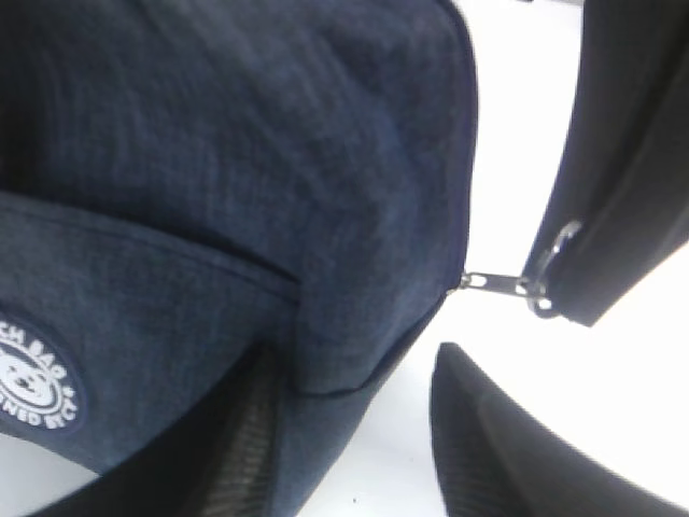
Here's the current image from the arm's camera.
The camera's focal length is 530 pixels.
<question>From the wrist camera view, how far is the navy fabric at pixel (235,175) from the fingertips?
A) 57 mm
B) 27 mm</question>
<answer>A</answer>
